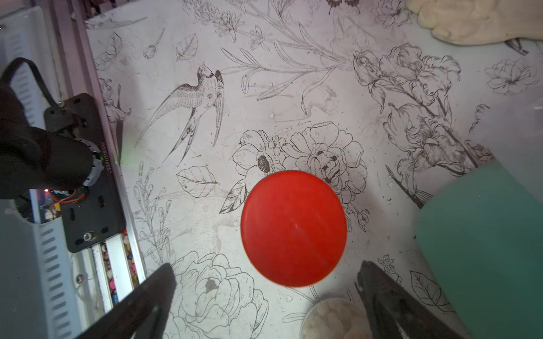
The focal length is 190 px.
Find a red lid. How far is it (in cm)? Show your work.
Pixel: (293, 215)
Endpoints: (240, 228), (346, 228)
Apparent size = 346 − 240 = 106 px
Physical size ≈ 6.3 cm
Depth = focal length × physical size ÷ apparent size = 190 × 6.3 ÷ 106 = 11.3 cm
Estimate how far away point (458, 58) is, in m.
0.268
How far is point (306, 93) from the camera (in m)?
0.271
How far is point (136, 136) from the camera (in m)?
0.274
